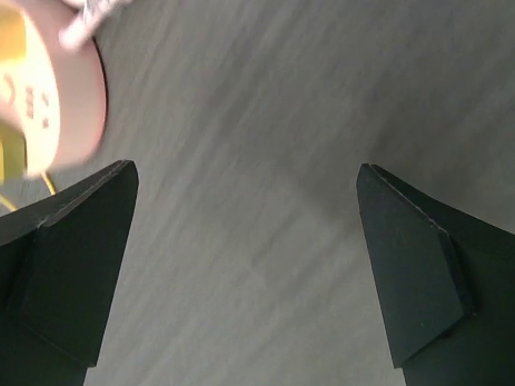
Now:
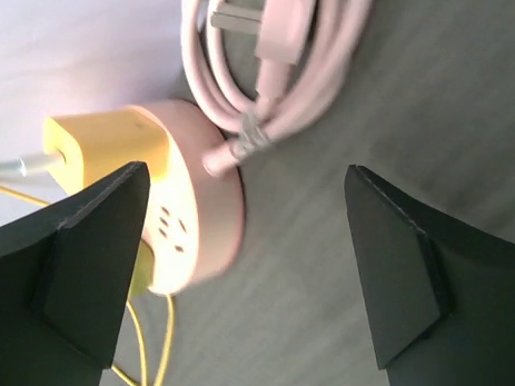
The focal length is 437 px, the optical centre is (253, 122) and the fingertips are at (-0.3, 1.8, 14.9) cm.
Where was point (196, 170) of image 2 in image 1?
[52, 45]
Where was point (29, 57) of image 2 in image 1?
out of view
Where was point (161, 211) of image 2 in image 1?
[26, 93]
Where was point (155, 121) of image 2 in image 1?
[10, 5]
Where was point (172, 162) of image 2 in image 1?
[30, 42]
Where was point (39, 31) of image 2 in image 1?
out of view
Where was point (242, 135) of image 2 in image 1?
[86, 2]
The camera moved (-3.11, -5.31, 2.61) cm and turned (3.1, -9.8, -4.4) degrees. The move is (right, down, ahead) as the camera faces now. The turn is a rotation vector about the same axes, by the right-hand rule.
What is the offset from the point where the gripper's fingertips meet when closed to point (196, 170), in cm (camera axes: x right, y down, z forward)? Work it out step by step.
Same point in image 1: (52, 45)
Lens distortion: small
With the camera's turn undone = (52, 45) rotated by (-3.1, 9.8, 4.4) degrees = (143, 62)
Shift in y = 62 - 170 = -108 px
Pixels from centre = 62 - 122 = -60 px
Depth = (focal length × move down - pixels from centre × move ahead) / shift = (437 × (-5.31) - (-60) × 2.61) / (-108) = (-2320.47 - (-156.6)) / (-108) = -2163.87 / (-108) = 20.0 cm
Right of the camera = (x - centre x) × depth / focal length = (196 - 253) × 20.0 / 437 = -2.6 cm
Down from the camera = (y - centre y) × depth / focal length = (170 - 122) × 20.0 / 437 = 2.2 cm
From the fingertips = (right, down, depth) - fingertips = (-2.6, 2.2, 20.0) - (-0.3, 1.8, 14.9) = (-2.3, 0.4, 5.1) cm
If I closed now, would that point be between the fingertips? no
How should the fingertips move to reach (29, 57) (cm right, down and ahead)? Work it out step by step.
Same point in image 1: out of view, so can't triangulate
Depth by eye ≈ 19.3 cm
Right of the camera = (x - centre x) × depth / focal length = (29 - 253) × 19.3 / 437 = -9.9 cm
Down from the camera = (y - centre y) × depth / focal length = (57 - 122) × 19.3 / 437 = -2.9 cm
From the fingertips = (right, down, depth) - fingertips = (-9.9, -2.9, 19.3) - (-0.3, 1.8, 14.9) = (-9.6, -4.7, 4.4) cm
If I closed now, would that point be between the fingertips? no
